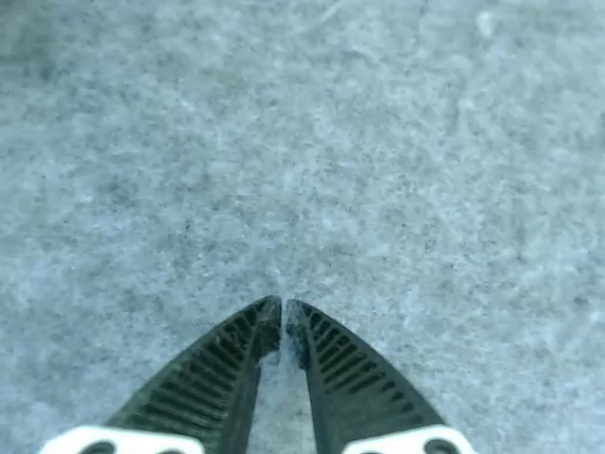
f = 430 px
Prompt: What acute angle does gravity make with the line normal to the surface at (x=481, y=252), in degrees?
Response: 0 deg

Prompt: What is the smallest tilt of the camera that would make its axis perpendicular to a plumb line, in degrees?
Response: 82 deg

